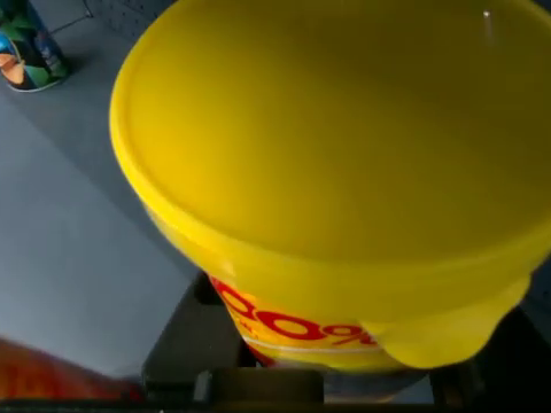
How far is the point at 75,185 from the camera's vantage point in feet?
1.133

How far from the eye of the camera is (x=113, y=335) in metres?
0.262

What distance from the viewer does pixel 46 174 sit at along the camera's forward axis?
0.356m

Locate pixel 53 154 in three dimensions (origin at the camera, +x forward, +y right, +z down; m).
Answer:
(0.371, -0.210, -0.049)

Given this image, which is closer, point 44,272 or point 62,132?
point 44,272

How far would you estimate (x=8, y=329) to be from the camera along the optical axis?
0.890 ft

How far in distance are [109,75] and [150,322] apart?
0.305m

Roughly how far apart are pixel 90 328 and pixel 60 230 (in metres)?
0.095

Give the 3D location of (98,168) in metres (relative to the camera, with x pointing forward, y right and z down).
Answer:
(0.355, -0.161, -0.035)

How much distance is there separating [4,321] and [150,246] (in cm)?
10.7

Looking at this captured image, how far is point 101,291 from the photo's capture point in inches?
11.10

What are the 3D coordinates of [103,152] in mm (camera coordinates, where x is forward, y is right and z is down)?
(366, -161, -51)

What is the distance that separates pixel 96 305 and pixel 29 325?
0.045 metres

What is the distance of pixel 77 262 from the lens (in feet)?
0.979

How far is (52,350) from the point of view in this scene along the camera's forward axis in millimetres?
260

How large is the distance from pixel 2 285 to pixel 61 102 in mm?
211

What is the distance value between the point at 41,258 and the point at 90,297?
58 mm

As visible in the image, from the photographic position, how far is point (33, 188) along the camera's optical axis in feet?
1.139

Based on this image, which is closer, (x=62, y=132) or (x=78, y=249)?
(x=78, y=249)

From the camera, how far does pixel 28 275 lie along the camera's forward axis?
11.61 inches
